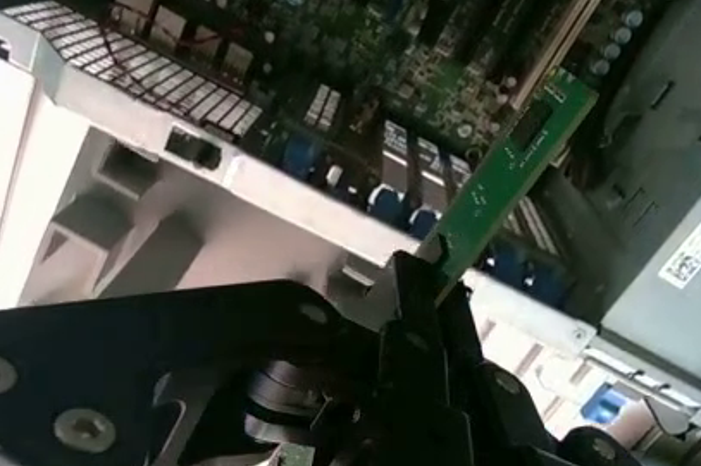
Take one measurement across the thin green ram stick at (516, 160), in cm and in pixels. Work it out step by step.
Actual size: about 4.8 cm
Edge pixels: (442, 257), (579, 81)
Size in the image = sqrt((579 - 442)^2 + (257 - 81)^2) = 223 px
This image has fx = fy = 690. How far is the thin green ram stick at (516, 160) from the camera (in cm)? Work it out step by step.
Distance from the camera = focal length * actual size / size in the image = 690 * 4.8 / 223 = 14.9 cm
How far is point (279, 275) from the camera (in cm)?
45.1
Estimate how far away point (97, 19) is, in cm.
33.1
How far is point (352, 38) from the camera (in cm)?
36.6
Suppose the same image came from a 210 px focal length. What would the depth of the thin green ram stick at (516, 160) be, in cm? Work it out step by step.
Distance from the camera = focal length * actual size / size in the image = 210 * 4.8 / 223 = 4.5 cm
